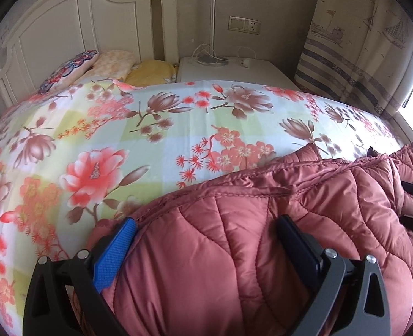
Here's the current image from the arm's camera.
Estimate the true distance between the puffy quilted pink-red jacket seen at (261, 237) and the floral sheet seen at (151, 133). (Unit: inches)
6.3
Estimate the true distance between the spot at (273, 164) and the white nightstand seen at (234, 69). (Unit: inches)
27.9
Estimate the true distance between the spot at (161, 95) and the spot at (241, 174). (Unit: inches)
7.5
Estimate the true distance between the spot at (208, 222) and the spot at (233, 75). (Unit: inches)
27.7
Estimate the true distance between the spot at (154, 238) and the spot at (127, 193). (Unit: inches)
2.6
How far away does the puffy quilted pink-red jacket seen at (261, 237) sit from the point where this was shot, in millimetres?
100
